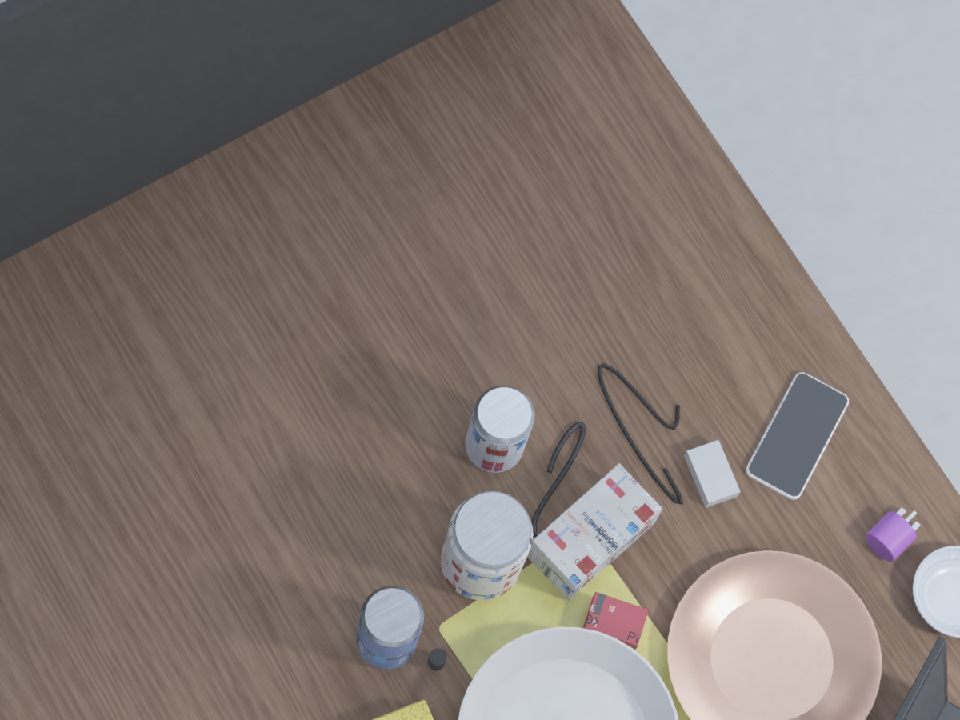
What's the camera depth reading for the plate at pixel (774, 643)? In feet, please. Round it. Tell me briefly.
Depth: 9 feet.
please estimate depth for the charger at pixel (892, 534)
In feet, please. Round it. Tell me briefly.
The camera is 9 feet from the charger at pixel (892, 534).
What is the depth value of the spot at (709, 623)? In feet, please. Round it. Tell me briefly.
The spot at (709, 623) sits about 9 feet away.
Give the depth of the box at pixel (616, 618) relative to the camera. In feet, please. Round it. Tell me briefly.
Looks like 9 feet.
